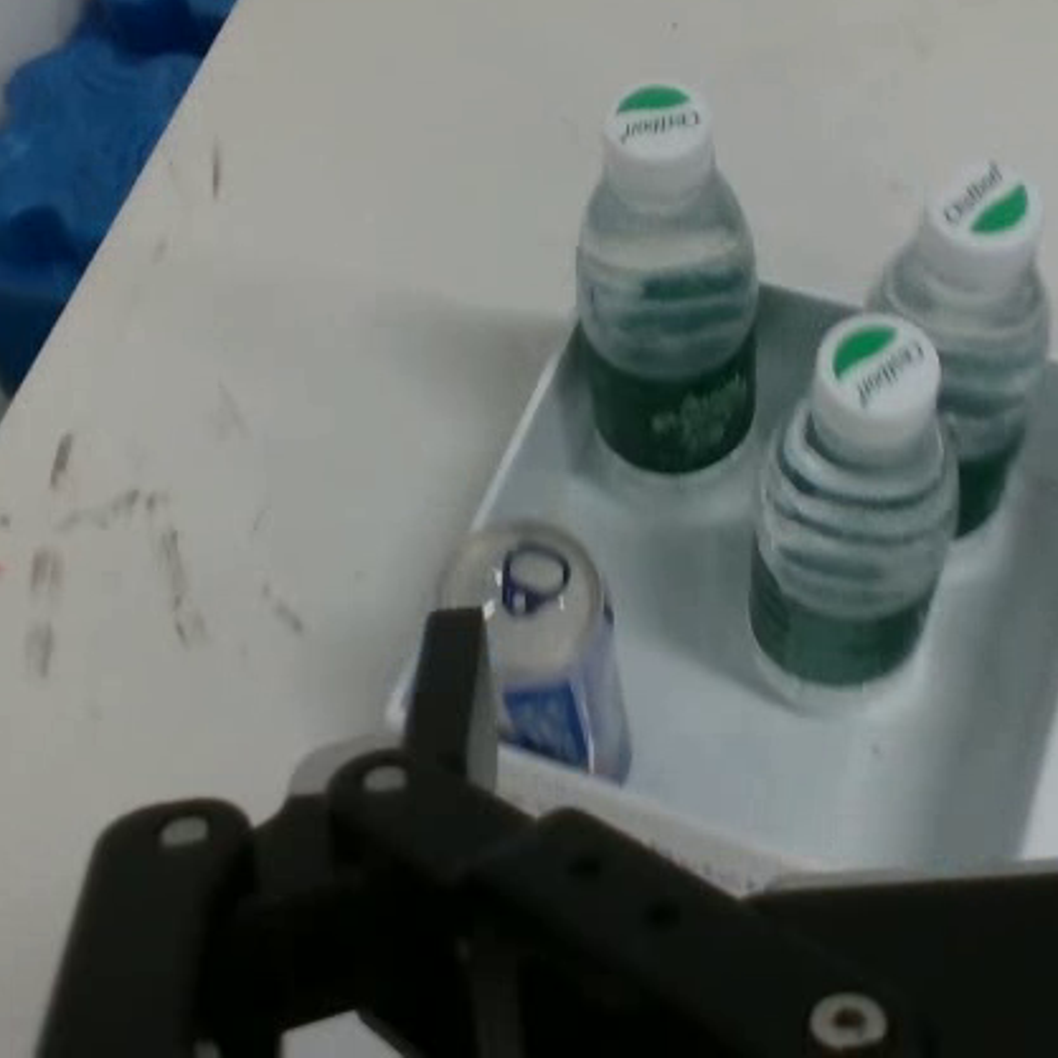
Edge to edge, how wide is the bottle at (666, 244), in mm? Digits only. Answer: 56
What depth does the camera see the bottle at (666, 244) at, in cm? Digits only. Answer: 46.4
